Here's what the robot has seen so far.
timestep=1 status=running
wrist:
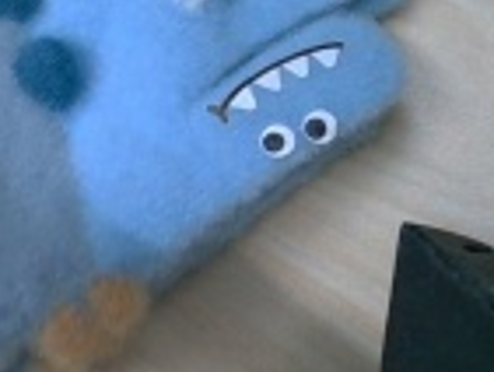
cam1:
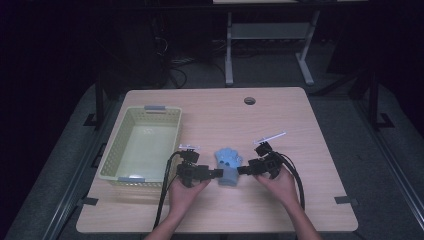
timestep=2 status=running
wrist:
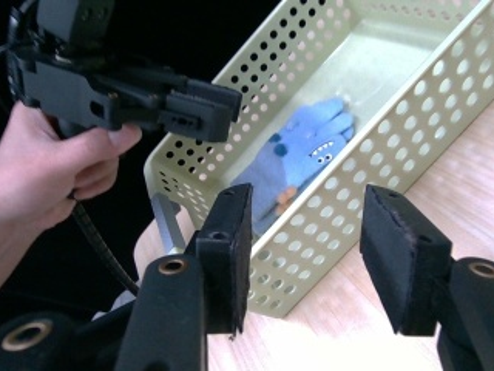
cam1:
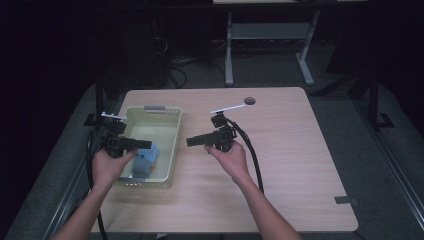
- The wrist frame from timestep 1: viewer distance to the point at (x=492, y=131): 138 millimetres
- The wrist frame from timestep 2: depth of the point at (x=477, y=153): 213 millimetres
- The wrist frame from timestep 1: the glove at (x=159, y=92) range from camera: 137 millimetres
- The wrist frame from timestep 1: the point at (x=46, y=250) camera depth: 129 millimetres
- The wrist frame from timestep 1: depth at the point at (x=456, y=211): 134 millimetres
